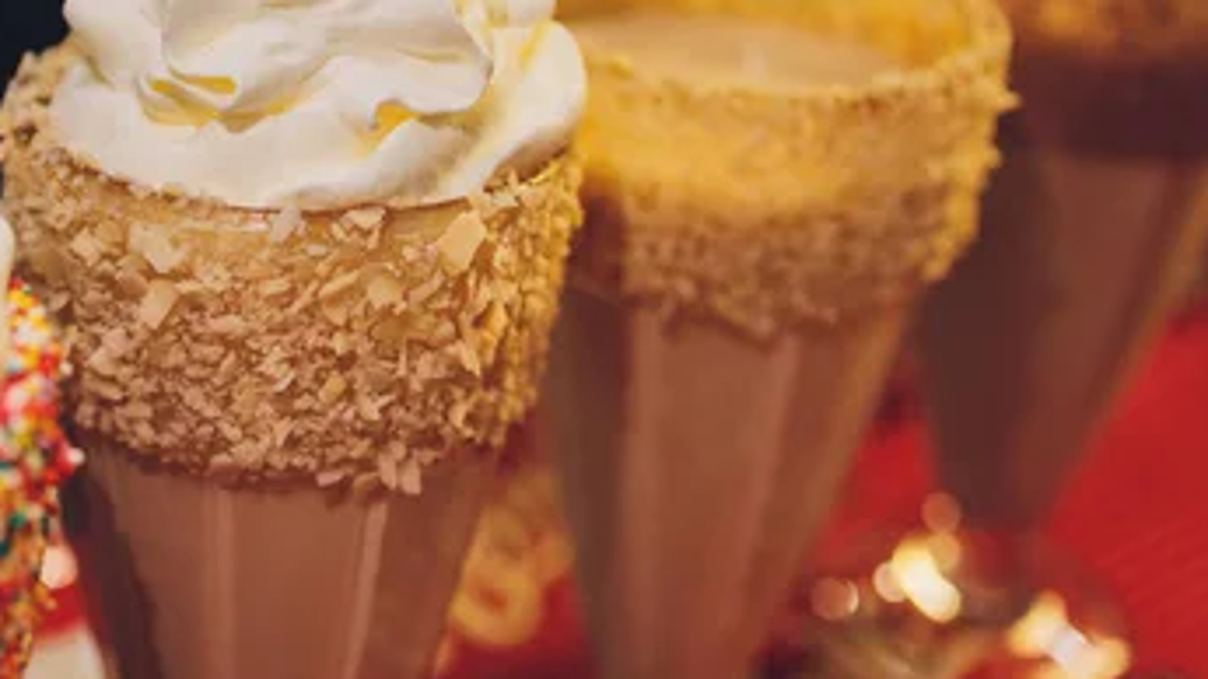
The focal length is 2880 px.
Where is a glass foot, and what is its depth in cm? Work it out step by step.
Location: (971, 624)
Endpoints: (810, 600), (1129, 645)
Size in pixels = sqrt((1129 - 810)^2 + (645 - 600)^2) = 322 px
Actual size: about 6.8 cm
Distance from the camera = focal length * actual size / size in pixels = 2880 * 6.8 / 322 = 60.8 cm
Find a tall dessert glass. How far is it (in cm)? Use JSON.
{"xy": [744, 271], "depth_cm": 49.2}
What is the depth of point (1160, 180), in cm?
57.6
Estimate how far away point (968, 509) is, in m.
0.628
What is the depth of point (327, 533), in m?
0.457
